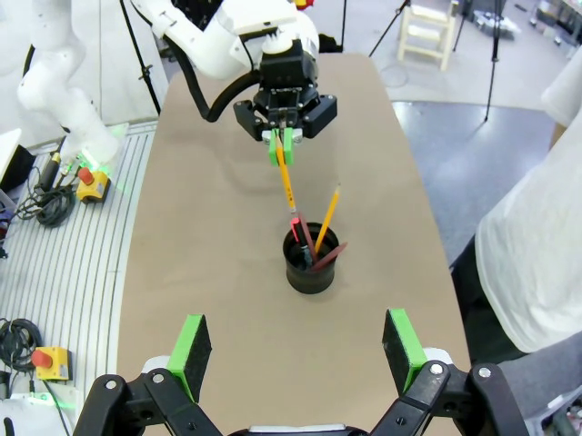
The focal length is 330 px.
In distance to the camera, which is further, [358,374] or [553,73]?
[553,73]

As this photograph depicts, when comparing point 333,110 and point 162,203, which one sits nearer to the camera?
point 333,110

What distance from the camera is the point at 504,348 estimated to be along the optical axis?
0.629 metres

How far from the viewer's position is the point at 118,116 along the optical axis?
1930 millimetres

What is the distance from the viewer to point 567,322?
449 millimetres

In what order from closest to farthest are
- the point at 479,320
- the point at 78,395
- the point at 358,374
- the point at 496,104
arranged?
the point at 358,374 < the point at 78,395 < the point at 479,320 < the point at 496,104

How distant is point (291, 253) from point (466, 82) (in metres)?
2.624

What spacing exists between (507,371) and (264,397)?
4.296 feet

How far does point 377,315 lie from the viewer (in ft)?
1.703

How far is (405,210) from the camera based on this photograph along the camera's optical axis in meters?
0.618

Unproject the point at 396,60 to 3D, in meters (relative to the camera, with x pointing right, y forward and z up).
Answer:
(0.864, 2.436, 1.409)

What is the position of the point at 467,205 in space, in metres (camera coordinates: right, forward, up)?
(1.000, 1.710, 0.129)

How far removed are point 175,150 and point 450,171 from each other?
65.70 inches

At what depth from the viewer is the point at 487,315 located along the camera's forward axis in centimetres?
65.9

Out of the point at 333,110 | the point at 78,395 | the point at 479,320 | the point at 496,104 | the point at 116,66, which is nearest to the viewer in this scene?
the point at 333,110

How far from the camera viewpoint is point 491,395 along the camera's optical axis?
2.96 inches

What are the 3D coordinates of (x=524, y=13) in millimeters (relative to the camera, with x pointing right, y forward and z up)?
(3628, 3422, 3378)

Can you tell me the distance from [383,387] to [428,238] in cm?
28.4

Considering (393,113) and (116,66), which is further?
(116,66)

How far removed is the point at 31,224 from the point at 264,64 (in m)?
0.909

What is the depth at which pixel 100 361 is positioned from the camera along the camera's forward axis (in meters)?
0.612

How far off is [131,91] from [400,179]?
1.901m

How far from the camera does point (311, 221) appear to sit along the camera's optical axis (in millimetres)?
615
